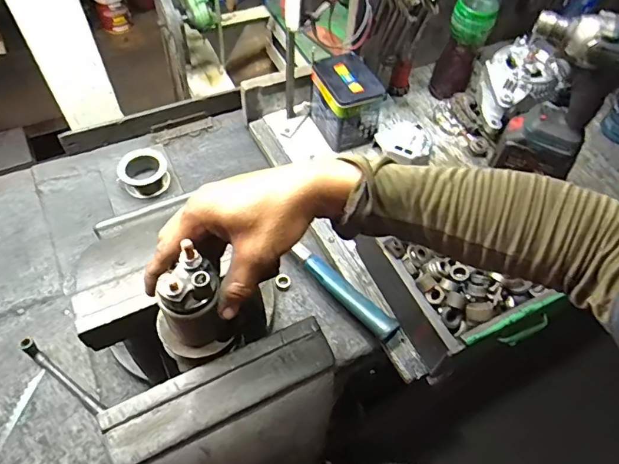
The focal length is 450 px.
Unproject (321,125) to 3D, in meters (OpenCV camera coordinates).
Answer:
(0.025, -0.216, 0.901)

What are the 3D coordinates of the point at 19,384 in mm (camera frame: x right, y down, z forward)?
(-413, 218, 642)

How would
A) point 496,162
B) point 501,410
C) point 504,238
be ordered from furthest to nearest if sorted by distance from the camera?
1. point 501,410
2. point 496,162
3. point 504,238

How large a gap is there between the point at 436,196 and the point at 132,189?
46.9 cm

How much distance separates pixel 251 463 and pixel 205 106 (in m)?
0.716

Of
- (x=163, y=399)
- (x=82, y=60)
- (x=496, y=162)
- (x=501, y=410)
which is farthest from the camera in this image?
(x=501, y=410)

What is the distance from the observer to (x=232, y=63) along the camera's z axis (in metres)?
1.683

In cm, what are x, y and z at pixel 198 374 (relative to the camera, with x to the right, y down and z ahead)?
(-9.5, 12.2, 38.4)

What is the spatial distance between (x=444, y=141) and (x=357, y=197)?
2.192 feet

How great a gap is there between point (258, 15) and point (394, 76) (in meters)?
0.594

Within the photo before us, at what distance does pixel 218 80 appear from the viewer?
1.154 meters

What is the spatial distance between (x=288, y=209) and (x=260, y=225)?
0.023 m

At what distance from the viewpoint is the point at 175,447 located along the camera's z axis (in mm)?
360

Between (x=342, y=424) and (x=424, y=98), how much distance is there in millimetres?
953

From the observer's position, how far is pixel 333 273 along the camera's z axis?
718 millimetres

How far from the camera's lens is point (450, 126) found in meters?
0.928

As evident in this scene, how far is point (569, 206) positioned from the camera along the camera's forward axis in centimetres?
31.8

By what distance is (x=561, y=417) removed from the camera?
4.004 ft

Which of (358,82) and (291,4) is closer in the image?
(291,4)

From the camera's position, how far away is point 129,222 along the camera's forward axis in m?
0.570

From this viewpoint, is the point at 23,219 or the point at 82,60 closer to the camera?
the point at 23,219

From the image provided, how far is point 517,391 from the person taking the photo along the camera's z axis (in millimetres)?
1264

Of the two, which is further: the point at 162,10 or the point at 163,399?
the point at 162,10
